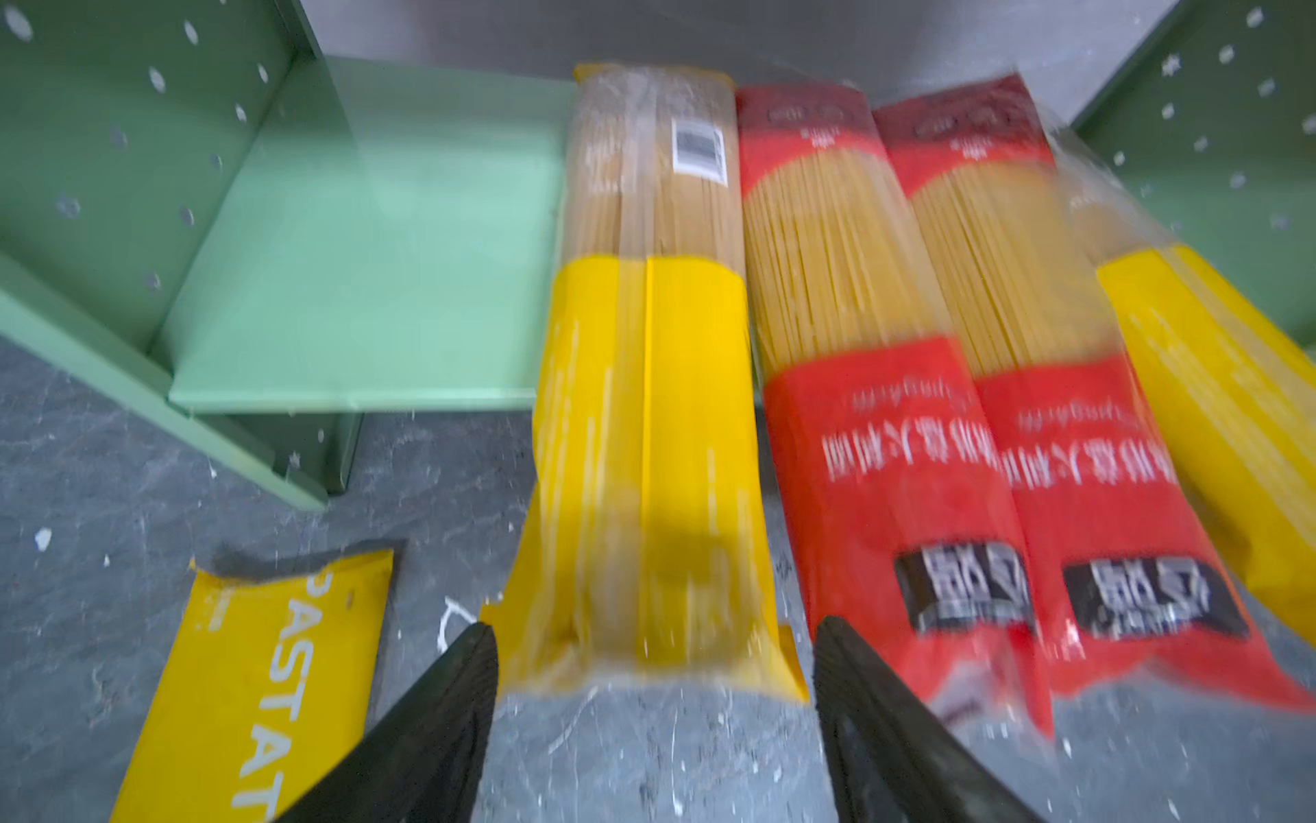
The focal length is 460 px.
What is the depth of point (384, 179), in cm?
20.3
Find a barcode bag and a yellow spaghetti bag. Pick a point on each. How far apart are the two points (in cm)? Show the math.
Barcode bag: pixel (1135, 592), depth ≈ 13.3 cm
Yellow spaghetti bag: pixel (637, 595), depth ≈ 11.3 cm
Offset in the image plane ≈ 14.3 cm
Depth offset = 13.3 - 11.3 = 2.0 cm
Straight-line distance = √(offset in the image plane² + depth offset²) = √(14.3² + 2.0²) = 14.4 cm
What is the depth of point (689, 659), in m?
0.110
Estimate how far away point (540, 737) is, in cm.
22.1
